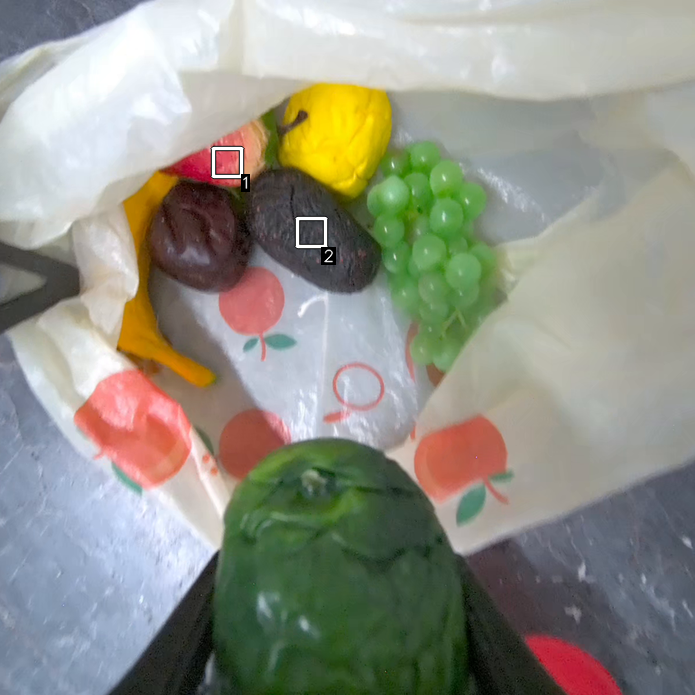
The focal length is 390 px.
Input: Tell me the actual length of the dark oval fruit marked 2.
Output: The true length of the dark oval fruit marked 2, not its pixel size, is 0.09 m.
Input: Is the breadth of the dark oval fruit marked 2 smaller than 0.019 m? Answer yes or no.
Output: no
